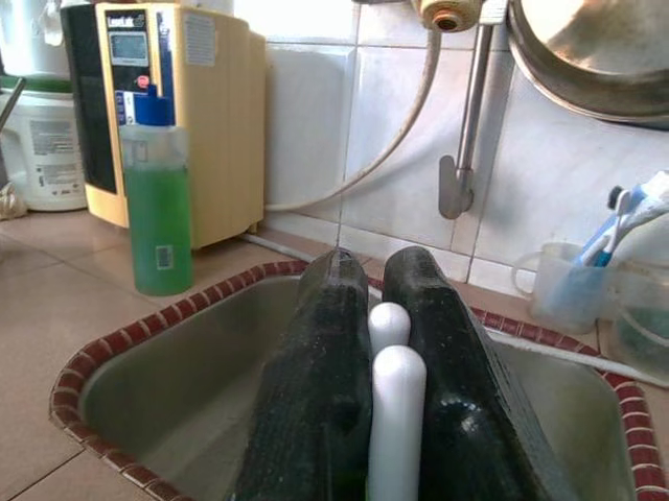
Is pixel (478,193) nearer to the camera than the slim white-handled utensil located at (392,419), or the other way round?
A: pixel (478,193) B: the slim white-handled utensil located at (392,419)
B
Is pixel (443,287) nearer to the camera than pixel (99,320), or the other way round?
A: pixel (443,287) B: pixel (99,320)
A
Is pixel (167,60) nearer to the camera than pixel (94,445), or the other way round?
A: pixel (167,60) B: pixel (94,445)
B
Is pixel (567,249) nearer to the camera than pixel (502,16), or the other way round?
A: pixel (502,16) B: pixel (567,249)
A
Q: distance between pixel (167,60) and the slim white-handled utensil located at (392,419)?
A: 10.9 inches B: 6.3 inches C: 32.9 inches D: 18.9 inches
D
Report the point-to-point distance between pixel (567,249) and pixel (94,445).
A: 10.4 inches B: 5.9 inches C: 3.4 inches D: 18.3 inches
D
Compute the norm of the vector from pixel (443,287) to pixel (99,320).
A: 15.7 inches B: 30.9 inches
A
